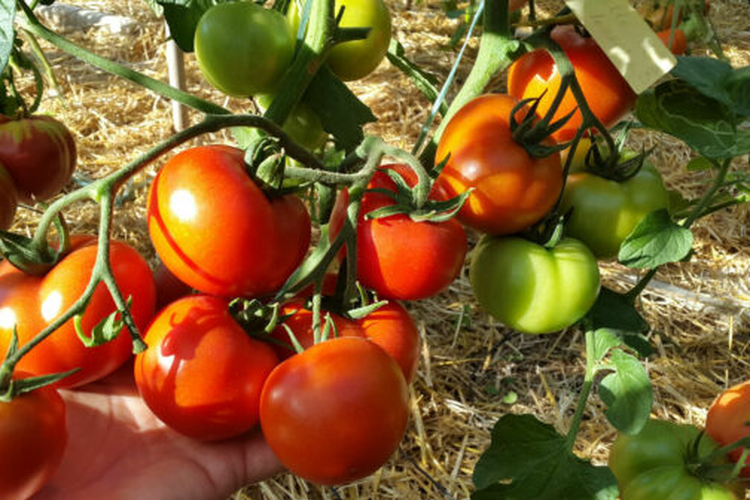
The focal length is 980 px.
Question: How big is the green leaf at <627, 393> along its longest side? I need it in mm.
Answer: approximately 40 mm

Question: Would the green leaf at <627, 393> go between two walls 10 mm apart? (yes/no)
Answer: no

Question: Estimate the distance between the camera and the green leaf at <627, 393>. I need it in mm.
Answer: approximately 469 mm

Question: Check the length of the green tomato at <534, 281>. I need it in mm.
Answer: approximately 63 mm

